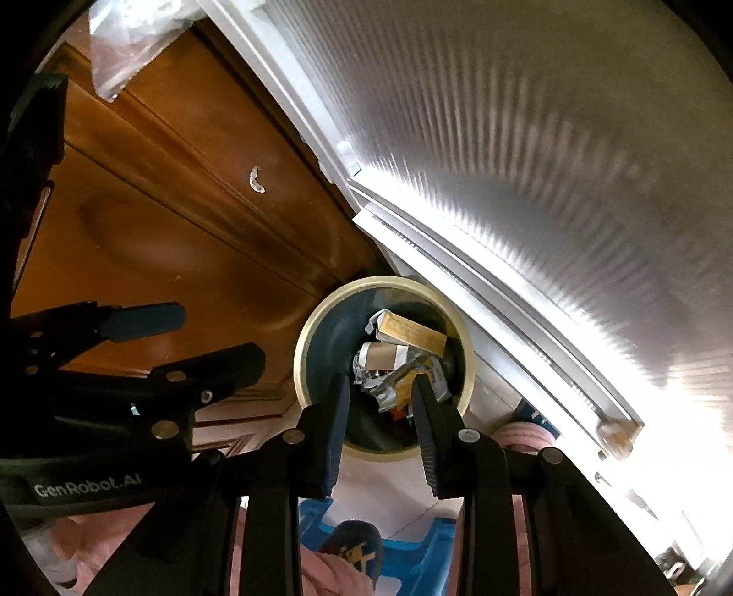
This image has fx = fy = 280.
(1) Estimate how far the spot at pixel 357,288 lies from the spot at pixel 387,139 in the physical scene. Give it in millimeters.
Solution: 276mm
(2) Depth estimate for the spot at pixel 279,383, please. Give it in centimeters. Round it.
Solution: 46cm
